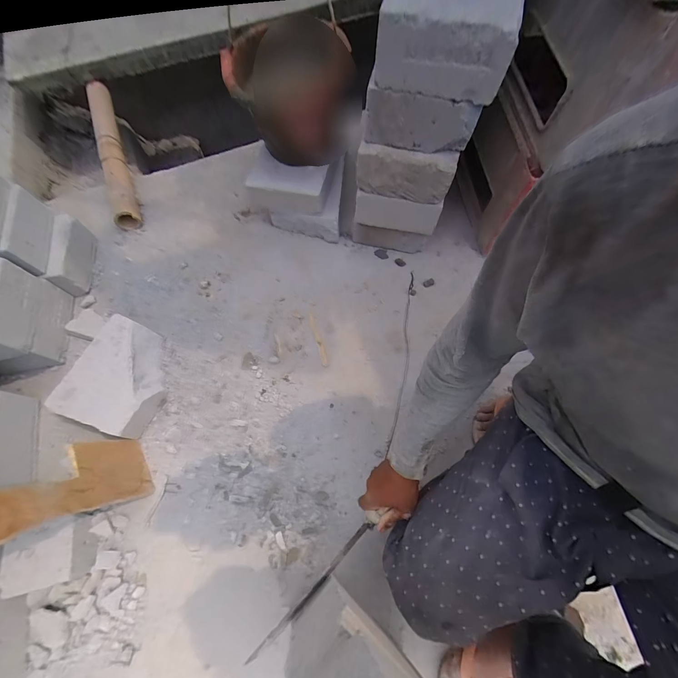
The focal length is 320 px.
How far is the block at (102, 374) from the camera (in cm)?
75.2
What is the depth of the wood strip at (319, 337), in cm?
82.0
